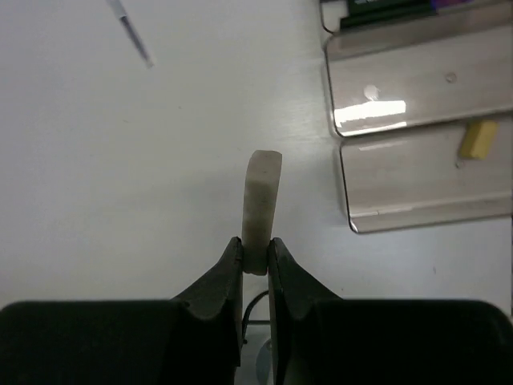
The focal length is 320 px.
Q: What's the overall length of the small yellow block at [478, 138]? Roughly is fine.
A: 0.04 meters
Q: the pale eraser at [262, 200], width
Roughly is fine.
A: 0.01 meters
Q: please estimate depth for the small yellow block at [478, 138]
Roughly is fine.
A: 0.27 meters
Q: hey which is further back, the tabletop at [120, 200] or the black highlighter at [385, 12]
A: The tabletop
